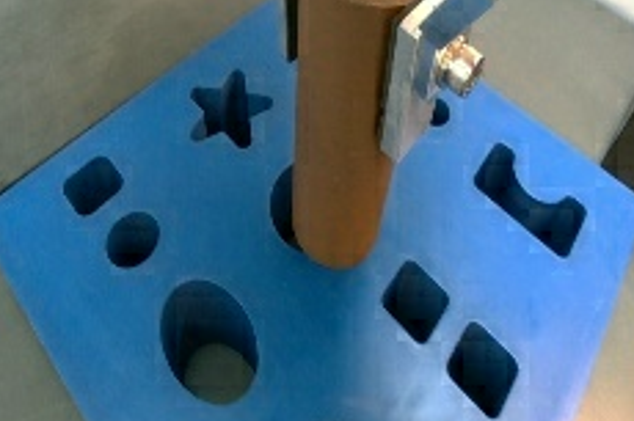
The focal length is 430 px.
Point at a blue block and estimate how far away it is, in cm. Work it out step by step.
Location: (144, 221)
Opposite edges: (12, 189), (583, 392)
Size in the image = √((583 − 12)² + (392 − 189)²) = 606 px
True size ≈ 25.4 cm
Depth = focal length × true size ÷ size in the image = 430 × 25.4 ÷ 606 = 18.0 cm
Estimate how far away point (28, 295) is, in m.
0.17
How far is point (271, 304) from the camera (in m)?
0.18
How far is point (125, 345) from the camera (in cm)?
16.5
